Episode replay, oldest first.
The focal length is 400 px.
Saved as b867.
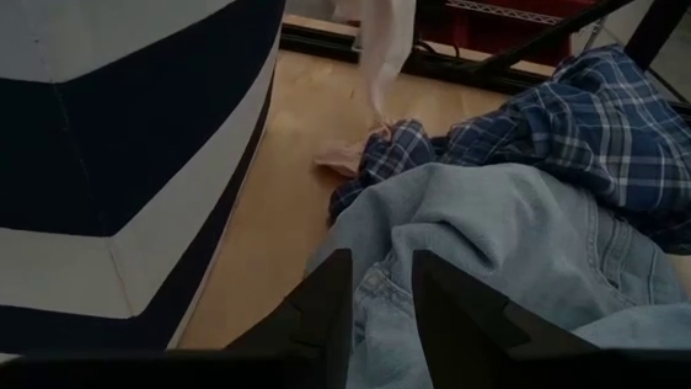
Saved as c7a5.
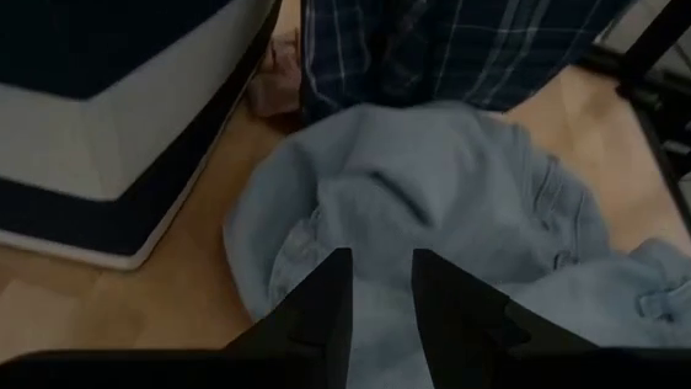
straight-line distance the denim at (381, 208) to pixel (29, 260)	22.8 cm.
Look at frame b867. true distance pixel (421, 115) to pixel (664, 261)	33.8 cm.
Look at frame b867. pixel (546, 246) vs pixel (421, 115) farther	Pixel (421, 115).
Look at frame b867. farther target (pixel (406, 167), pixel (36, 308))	Pixel (406, 167).
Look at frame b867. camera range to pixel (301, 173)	43.7 cm.
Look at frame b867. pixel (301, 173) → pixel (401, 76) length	31.9 cm.
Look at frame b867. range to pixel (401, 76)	66.5 cm.
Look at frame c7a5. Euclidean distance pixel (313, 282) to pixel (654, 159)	59.4 cm.
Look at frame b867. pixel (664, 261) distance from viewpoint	34.0 cm.
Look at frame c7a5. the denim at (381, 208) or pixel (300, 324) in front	Pixel (300, 324).
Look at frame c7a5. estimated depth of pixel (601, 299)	21.3 cm.
